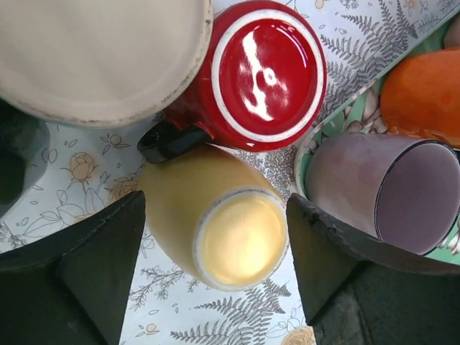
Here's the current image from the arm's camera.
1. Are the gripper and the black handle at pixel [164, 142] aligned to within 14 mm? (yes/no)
no
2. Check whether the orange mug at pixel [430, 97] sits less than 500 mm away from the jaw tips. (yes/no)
yes
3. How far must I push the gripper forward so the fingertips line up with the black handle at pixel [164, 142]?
47 mm
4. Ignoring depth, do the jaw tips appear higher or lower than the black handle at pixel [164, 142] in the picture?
lower
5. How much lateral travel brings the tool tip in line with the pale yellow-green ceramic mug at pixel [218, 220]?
right by 2 mm
